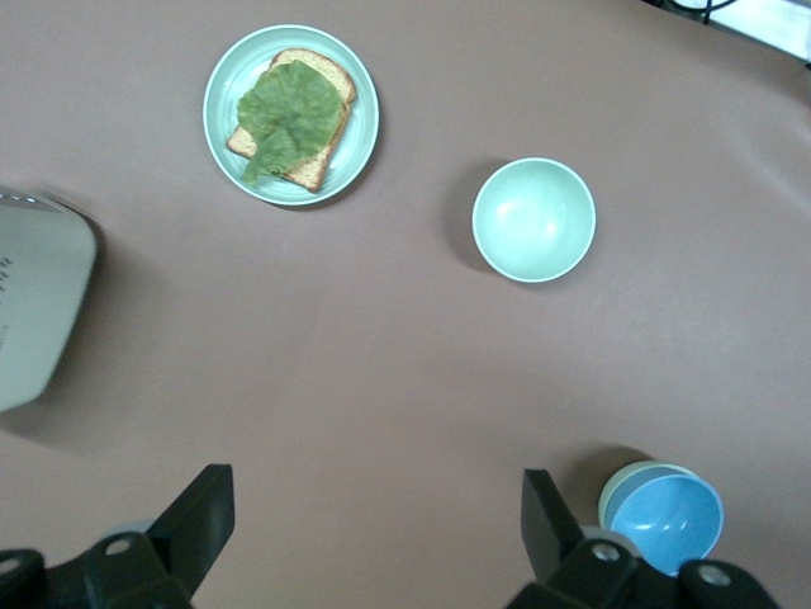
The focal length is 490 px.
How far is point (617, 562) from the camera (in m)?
0.101
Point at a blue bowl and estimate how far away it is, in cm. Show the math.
Position in the image: (664, 522)
Opposite edges: (614, 475), (712, 548)
Size in pixels = √((712 − 614)² + (548 − 475)²) = 122 px
True size ≈ 13.6 cm
Depth = focal length × true size / size in pixels = 490 × 13.6 / 122 = 54.6 cm
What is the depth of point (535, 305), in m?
0.600
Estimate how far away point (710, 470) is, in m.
0.620
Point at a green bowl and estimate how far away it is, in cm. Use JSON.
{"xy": [616, 489], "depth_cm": 56.6}
